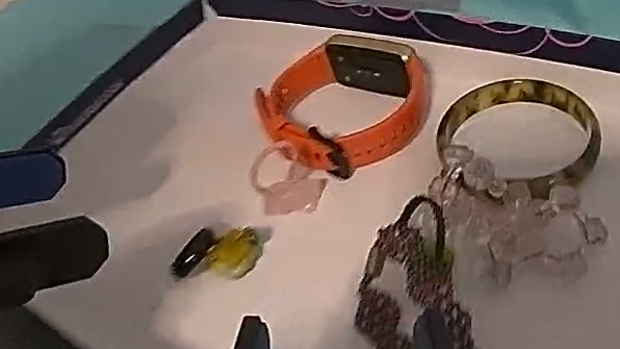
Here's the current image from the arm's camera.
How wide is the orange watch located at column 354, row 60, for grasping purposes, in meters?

Approx. 0.063 meters

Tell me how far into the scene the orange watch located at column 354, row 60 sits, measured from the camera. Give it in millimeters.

Approx. 269 millimeters

